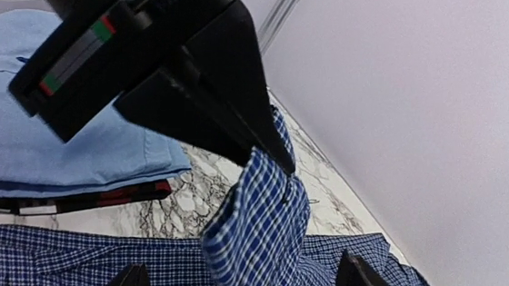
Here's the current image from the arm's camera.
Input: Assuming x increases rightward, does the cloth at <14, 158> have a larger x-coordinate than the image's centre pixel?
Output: No.
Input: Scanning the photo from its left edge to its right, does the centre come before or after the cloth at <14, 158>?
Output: After.
